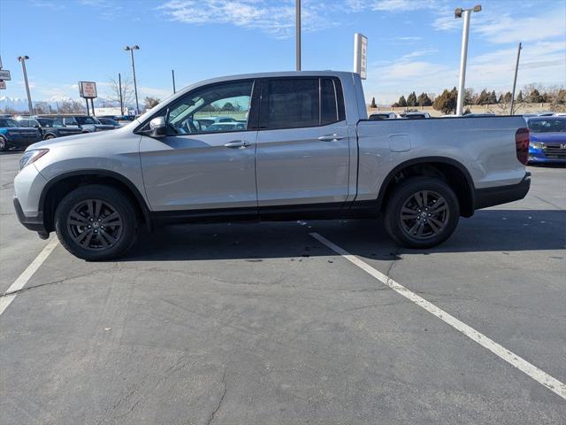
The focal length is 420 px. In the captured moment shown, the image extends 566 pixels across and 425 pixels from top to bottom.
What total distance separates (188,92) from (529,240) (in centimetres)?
468

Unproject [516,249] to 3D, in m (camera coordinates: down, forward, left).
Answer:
(0.45, 5.19, -2.87)

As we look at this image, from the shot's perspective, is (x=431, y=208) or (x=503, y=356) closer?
(x=503, y=356)

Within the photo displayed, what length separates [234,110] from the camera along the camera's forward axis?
4.77 metres

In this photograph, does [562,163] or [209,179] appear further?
[562,163]

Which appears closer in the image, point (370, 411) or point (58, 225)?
point (370, 411)

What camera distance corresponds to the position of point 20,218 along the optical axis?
4758 mm

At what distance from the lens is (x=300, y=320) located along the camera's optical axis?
3.46 metres

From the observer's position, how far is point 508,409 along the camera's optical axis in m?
2.39

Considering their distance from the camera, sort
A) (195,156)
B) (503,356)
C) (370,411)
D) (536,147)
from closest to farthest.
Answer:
(370,411), (503,356), (195,156), (536,147)

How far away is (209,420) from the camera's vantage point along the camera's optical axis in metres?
2.36

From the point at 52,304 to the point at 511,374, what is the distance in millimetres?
3741

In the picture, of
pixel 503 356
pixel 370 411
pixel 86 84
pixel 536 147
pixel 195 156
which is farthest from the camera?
pixel 86 84

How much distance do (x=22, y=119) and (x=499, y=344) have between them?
26.1m

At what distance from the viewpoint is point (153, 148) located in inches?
181

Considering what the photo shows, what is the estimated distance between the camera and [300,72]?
15.9 feet

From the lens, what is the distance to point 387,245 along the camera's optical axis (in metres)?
5.36

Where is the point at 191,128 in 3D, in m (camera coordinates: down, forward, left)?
(-0.93, 4.71, 1.02)

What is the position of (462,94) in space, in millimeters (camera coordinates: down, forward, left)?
(-6561, 23500, -9952)

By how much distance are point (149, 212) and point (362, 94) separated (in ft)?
9.28

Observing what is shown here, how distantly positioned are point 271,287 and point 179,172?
165cm

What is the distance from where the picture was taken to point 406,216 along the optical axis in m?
5.07

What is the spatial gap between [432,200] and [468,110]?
46.8 m
